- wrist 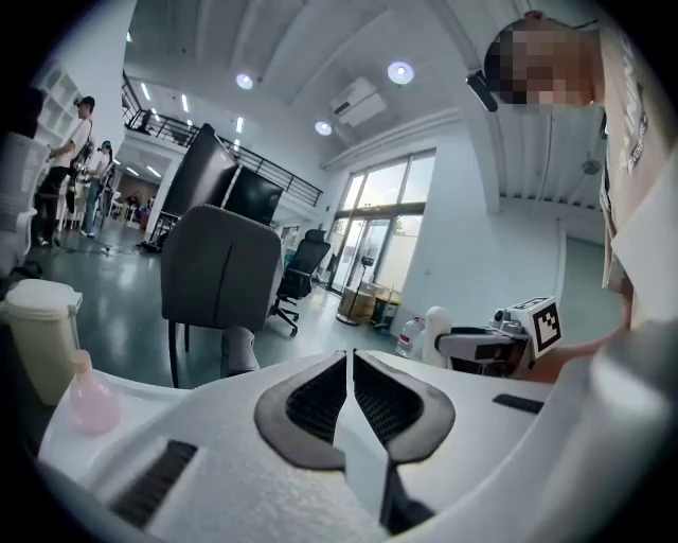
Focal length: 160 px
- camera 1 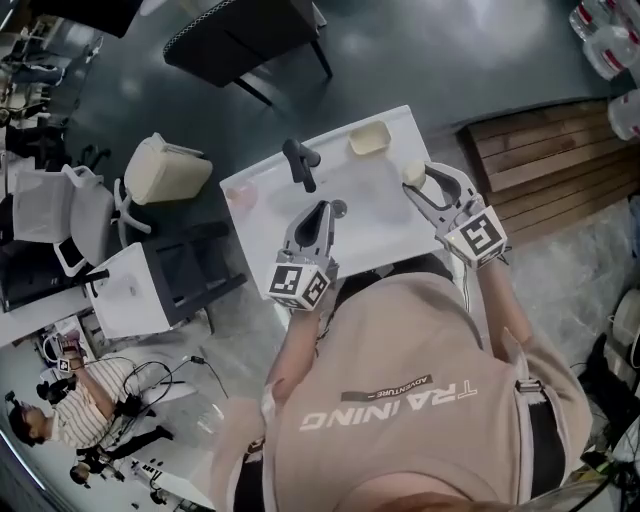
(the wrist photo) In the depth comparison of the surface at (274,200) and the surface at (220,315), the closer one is the surface at (220,315).
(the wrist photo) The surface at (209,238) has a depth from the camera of thirty-eight centimetres.
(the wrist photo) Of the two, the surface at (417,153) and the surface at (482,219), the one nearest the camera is the surface at (482,219).
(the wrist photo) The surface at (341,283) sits four hundred fifty-one centimetres from the camera.
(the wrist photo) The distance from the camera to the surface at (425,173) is three hundred thirty-five centimetres.
